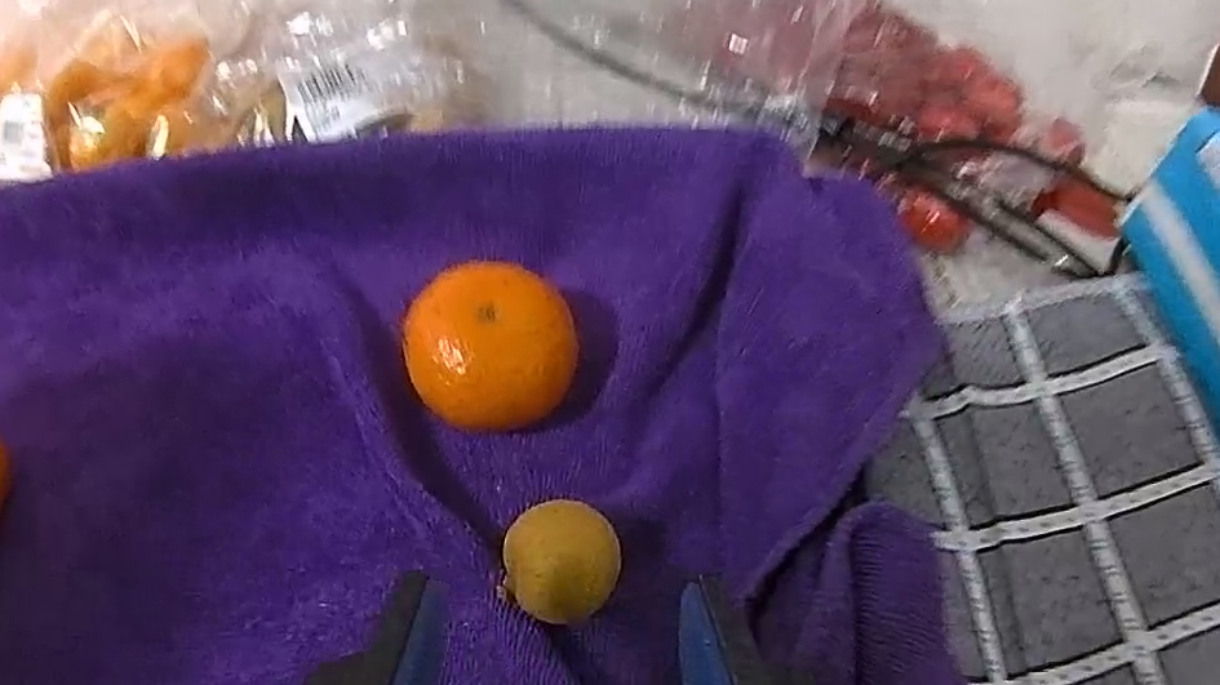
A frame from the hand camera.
In image terms, the vertical direction the purple towel at [176, 339] must move to reach the small yellow-green round fruit at [563, 561] is down.
The small yellow-green round fruit at [563, 561], as compared with the purple towel at [176, 339], is found further to the right in the image.
